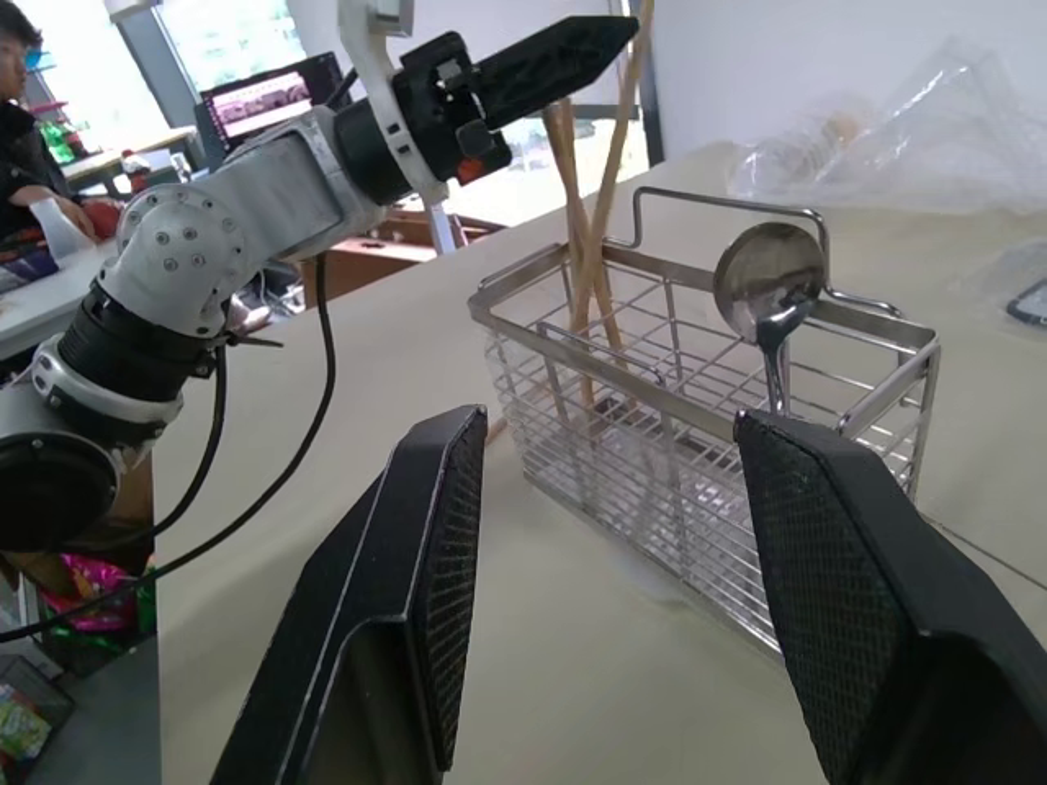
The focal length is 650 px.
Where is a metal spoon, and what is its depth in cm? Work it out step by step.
Position in the image: (769, 282)
Edges: (715, 300), (800, 323)
Span in pixels = sqrt((800 - 715)**2 + (323 - 300)**2) = 88 px
True span ~ 3.7 cm
Distance = focal length * true span / span in pixels = 650 * 3.7 / 88 = 27.3 cm
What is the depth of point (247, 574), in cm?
41.0
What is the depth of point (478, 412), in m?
0.094
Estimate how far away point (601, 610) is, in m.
0.328
